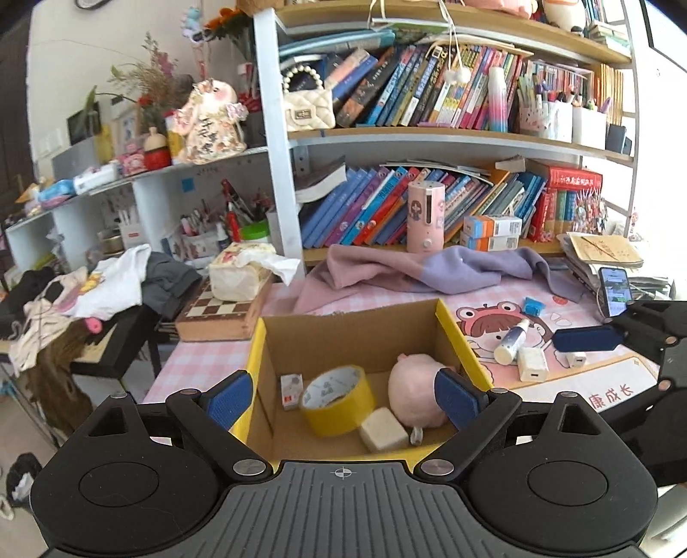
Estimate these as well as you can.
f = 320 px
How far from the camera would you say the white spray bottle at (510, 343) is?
17.2 inches
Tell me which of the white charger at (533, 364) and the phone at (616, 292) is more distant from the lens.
the phone
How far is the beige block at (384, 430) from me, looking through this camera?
13.2 inches
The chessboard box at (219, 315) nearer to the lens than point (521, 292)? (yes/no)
yes
